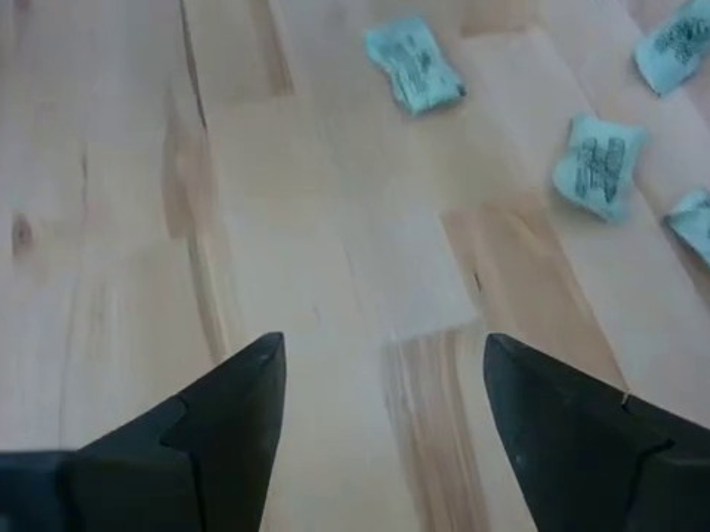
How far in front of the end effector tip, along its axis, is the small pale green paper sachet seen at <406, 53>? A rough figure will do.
6 inches
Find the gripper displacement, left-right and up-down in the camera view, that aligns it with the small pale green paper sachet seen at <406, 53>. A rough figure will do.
Right 1 inch and up 3 inches
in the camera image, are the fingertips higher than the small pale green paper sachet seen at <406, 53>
No
